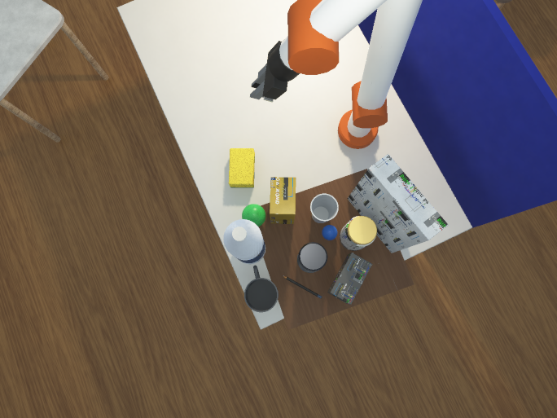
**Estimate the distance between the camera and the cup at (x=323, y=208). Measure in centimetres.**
It's roughly 119.7 cm from the lens.

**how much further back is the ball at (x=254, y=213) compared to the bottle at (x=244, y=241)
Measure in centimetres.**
Something like 23.3 cm.

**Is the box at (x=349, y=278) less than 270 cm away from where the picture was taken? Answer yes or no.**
yes

